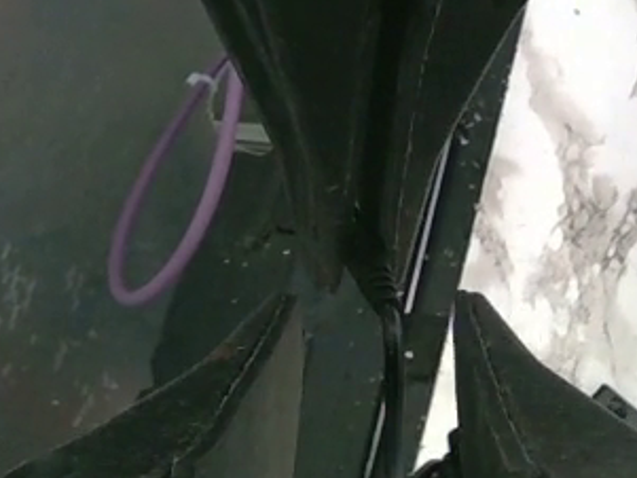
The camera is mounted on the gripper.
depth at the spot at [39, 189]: 52.5 cm
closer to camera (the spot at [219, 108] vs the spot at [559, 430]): the spot at [559, 430]
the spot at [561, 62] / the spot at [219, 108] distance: 21.0 cm
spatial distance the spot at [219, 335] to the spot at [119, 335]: 5.7 cm
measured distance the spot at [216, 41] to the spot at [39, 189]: 14.4 cm
